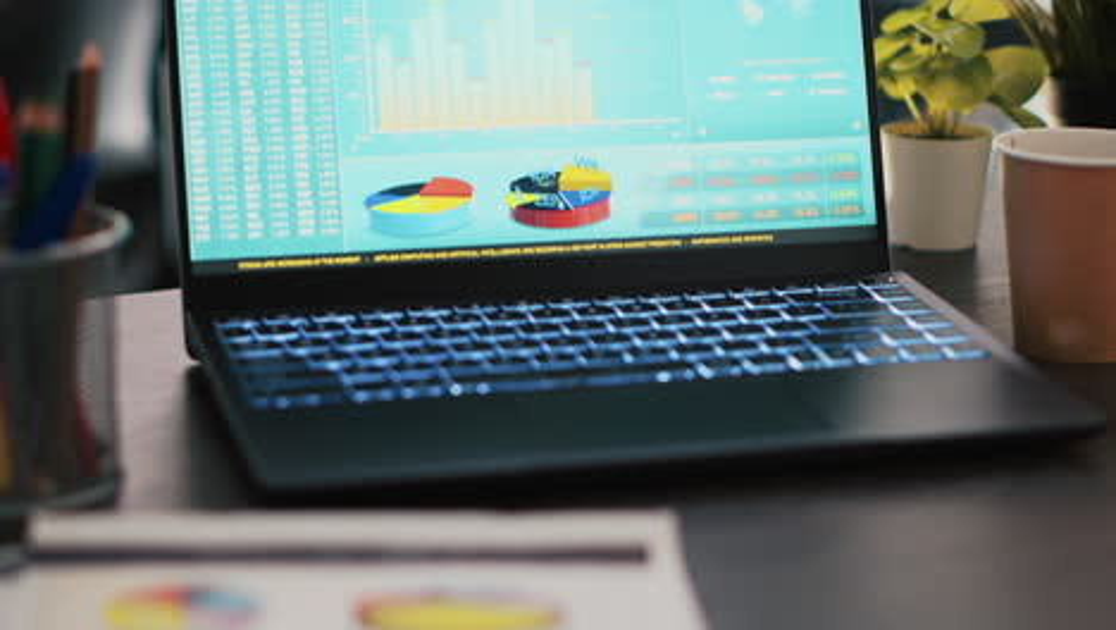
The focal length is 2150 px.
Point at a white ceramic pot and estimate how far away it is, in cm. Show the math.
Position in the image: (935, 187)
Edge pixels: (933, 249), (935, 139)
Apparent size = sqrt((935 - 933)**2 + (249 - 139)**2) = 110 px
True size ~ 5.1 cm
Depth = focal length * true size / apparent size = 2150 * 5.1 / 110 = 99.7 cm
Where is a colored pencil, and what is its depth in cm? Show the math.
Position in the image: (84, 120)
Edge pixels: (75, 235), (89, 44)
Apparent size = sqrt((89 - 75)**2 + (235 - 44)**2) = 192 px
True size ~ 6.0 cm
Depth = focal length * true size / apparent size = 2150 * 6.0 / 192 = 67.2 cm
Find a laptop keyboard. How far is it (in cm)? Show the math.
Position in the image: (580, 342)
Edge pixels: (230, 356), (981, 349)
Apparent size = sqrt((981 - 230)**2 + (356 - 349)**2) = 751 px
True size ~ 28.4 cm
Depth = focal length * true size / apparent size = 2150 * 28.4 / 751 = 81.3 cm
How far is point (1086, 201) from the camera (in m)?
0.826
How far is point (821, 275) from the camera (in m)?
0.891
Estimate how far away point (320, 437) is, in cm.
73.1
